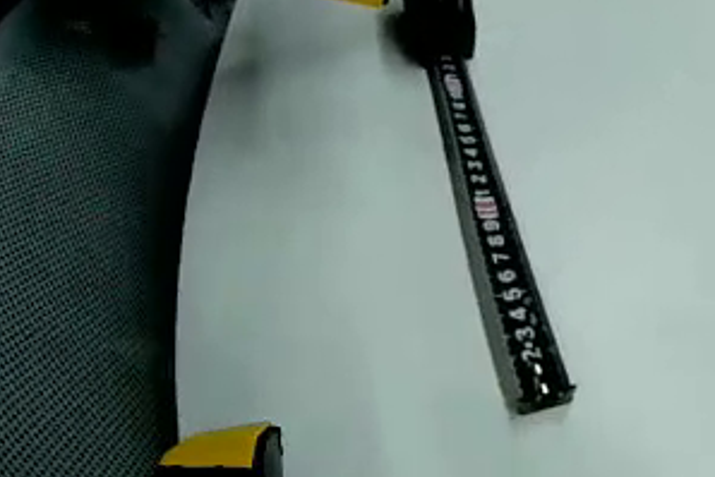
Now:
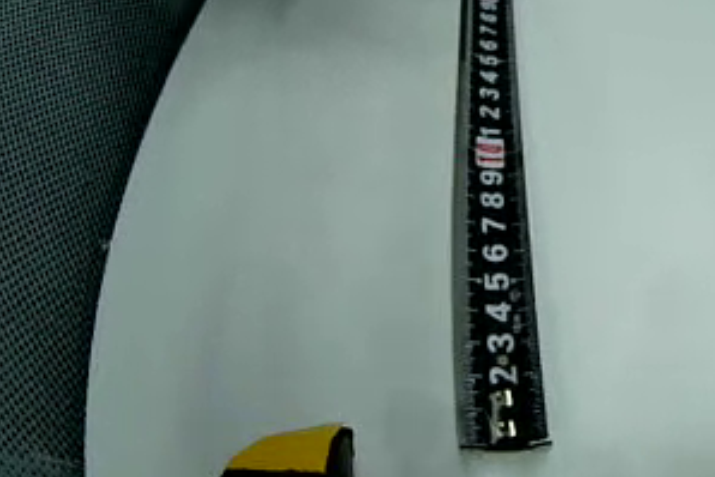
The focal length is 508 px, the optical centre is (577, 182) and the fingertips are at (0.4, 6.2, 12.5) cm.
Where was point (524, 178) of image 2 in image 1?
[515, 223]
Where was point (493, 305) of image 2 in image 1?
[513, 310]
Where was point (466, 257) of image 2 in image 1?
[488, 282]
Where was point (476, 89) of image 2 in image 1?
[465, 164]
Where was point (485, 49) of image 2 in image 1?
[463, 131]
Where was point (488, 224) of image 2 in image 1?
[497, 257]
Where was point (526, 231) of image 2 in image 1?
[526, 258]
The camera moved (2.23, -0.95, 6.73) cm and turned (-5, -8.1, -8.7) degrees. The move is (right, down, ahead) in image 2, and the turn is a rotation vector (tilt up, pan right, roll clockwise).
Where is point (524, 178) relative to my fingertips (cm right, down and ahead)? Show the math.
Match in image 1: (515, 223)
Lens distortion: small
Without the rotation = (515, 223) rotated by (5, 8.1, 8.7) degrees = (585, 174)
Disparity in x = 585 − 524 = 61 px
Pixels from centre = 585 − 577 = 8 px
Depth = (focal length × move right − pixels from centre × move ahead) ÷ disparity = (508 × 2.23 − 8 × 6.73) ÷ 61 = (1132.84 − 53.84) ÷ 61 = 1079 ÷ 61 = 17.7 cm
Right of the camera = (x − centre x) × depth ÷ focal length = (524 − 577) × 17.7 ÷ 508 = -1.8 cm
Down from the camera = (y − centre y) × depth ÷ focal length = (178 − 182) × 17.7 ÷ 508 = -0.1 cm
From the fingertips = (right, down, depth) − fingertips = (-1.8, -0.1, 17.7) − (0.4, 6.2, 12.5) = (-2.2, -6.3, 5.2) cm
Would the fingertips close on that exact spot? no
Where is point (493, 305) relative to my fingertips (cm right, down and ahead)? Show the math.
Match in image 1: (513, 310)
Lens distortion: small
Without the rotation = (513, 310) rotated by (5, 8.1, 8.7) degrees = (571, 257)
Disparity in x = 571 − 493 = 78 px
Pixels from centre = 571 − 577 = -6 px
Depth = (focal length × move right − pixels from centre × move ahead) ÷ disparity = (508 × 2.23 − (-6) × 6.73) ÷ 78 = (1132.84 − (-40.38)) ÷ 78 = 1173.22 ÷ 78 = 15.0 cm
Right of the camera = (x − centre x) × depth ÷ focal length = (493 − 577) × 15.0 ÷ 508 = -2.5 cm
Down from the camera = (y − centre y) × depth ÷ focal length = (305 − 182) × 15.0 ÷ 508 = 3.6 cm
From the fingertips = (right, down, depth) − fingertips = (-2.5, 3.6, 15.0) − (0.4, 6.2, 12.5) = (-2.9, -2.6, 2.5) cm
Would the fingertips close on that exact spot? no
